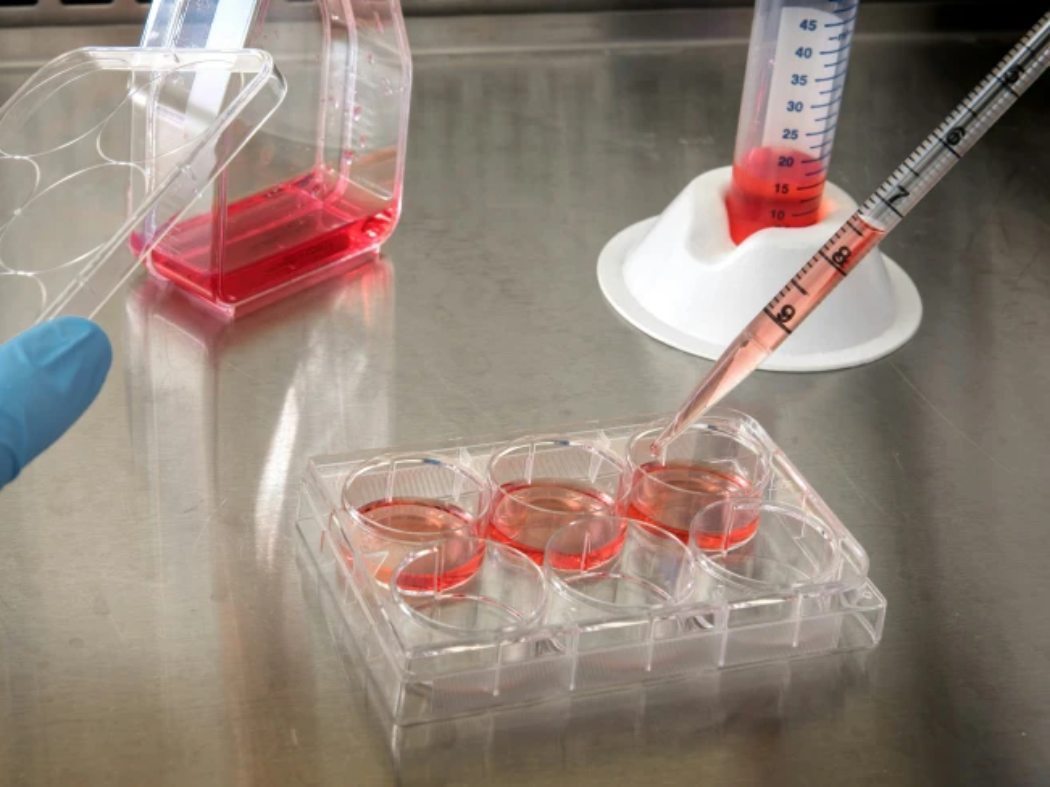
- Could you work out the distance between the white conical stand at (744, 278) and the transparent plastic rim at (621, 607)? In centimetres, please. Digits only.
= 14.6
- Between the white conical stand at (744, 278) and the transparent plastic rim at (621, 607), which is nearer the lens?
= transparent plastic rim
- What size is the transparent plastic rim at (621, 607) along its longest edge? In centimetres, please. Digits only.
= 3.4
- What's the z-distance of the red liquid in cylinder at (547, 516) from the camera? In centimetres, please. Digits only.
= 52.5
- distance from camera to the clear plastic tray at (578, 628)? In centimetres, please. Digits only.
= 48.7
